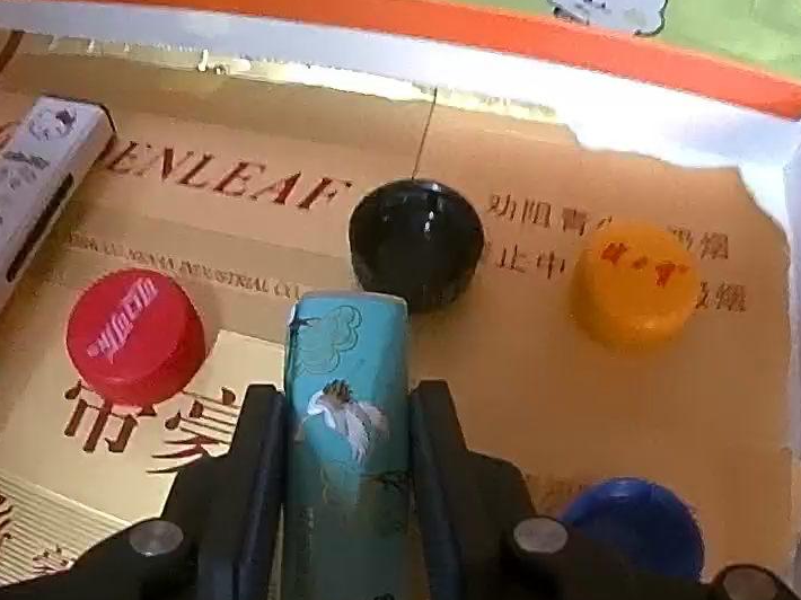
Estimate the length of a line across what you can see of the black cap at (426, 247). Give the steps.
Real span ≈ 3.1 cm
Edges: (353, 212), (475, 271)
Span in pixels = √((475 − 353)² + (271 − 212)²) = 136 px
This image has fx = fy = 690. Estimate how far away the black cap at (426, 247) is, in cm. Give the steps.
Distance = focal length × real span / span in pixels = 690 × 3.1 / 136 = 15.7 cm
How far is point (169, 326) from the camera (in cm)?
14.2
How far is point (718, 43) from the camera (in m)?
0.21
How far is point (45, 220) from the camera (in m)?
0.17
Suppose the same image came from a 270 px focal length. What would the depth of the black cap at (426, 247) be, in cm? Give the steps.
Distance = focal length × real span / span in pixels = 270 × 3.1 / 136 = 6.2 cm
